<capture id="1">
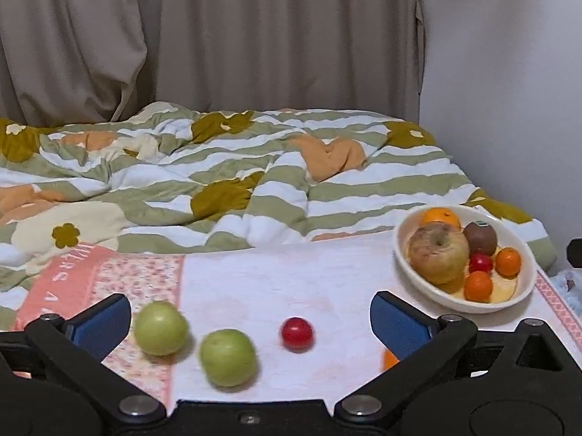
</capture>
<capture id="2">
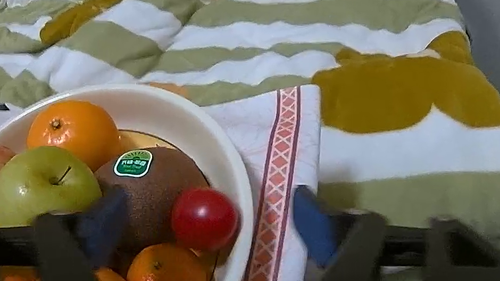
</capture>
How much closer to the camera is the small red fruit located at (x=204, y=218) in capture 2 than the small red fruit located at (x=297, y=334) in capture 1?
17.6cm

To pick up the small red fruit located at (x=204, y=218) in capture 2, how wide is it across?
3.0cm

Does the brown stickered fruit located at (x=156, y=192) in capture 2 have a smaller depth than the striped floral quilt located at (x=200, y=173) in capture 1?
yes

